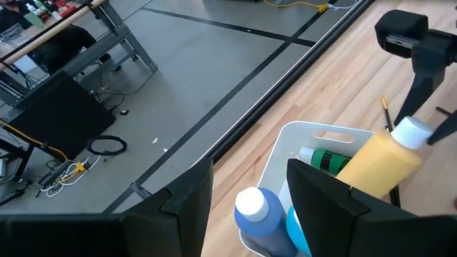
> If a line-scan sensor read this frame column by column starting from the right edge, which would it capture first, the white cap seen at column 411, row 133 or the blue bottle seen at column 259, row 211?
the white cap
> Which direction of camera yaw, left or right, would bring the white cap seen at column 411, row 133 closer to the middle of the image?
right
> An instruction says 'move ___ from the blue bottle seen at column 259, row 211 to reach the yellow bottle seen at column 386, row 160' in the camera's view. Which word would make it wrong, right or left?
left
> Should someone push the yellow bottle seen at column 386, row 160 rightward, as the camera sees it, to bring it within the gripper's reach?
no
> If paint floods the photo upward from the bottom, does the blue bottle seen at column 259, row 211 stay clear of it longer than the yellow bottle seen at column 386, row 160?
no
